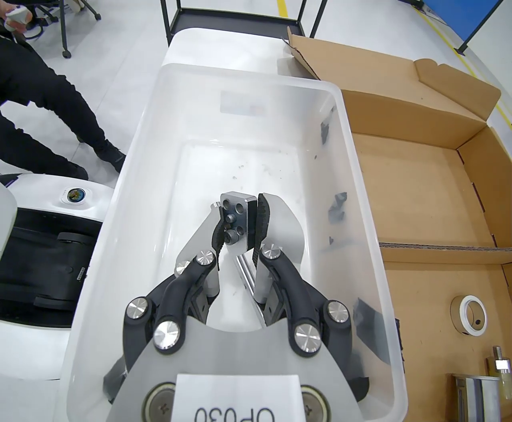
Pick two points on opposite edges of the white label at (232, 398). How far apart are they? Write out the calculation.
Physical size ~ 3.2 cm
Endpoints: (174, 398), (302, 398)
Size in the image = 302 - 174 = 128 px
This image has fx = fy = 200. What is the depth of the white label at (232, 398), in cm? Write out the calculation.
Depth = focal length * physical size / size in the image = 200 * 3.2 / 128 = 5.0 cm
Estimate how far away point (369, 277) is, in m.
0.143
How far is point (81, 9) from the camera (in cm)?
158.5
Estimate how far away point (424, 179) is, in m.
0.299
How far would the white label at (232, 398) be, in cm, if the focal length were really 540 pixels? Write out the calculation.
Depth = focal length * physical size / size in the image = 540 * 3.2 / 128 = 13.5 cm
